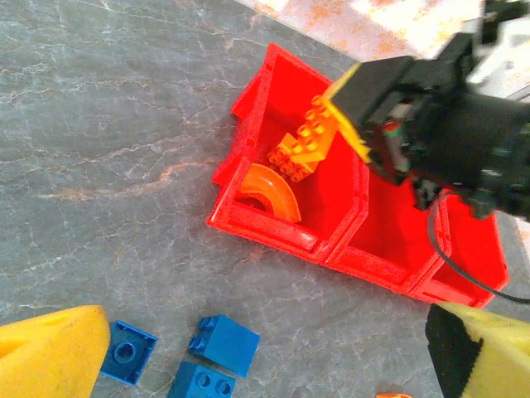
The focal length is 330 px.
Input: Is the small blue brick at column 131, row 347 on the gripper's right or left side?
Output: left
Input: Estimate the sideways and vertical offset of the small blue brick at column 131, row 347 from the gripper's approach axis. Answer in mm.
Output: left by 91mm and down by 115mm
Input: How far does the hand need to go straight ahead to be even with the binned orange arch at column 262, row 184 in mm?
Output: 230mm
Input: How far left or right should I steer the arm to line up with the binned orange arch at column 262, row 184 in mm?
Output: left by 4mm
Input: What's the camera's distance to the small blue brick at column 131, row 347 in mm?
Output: 221mm
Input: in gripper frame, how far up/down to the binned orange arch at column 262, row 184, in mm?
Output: down by 56mm
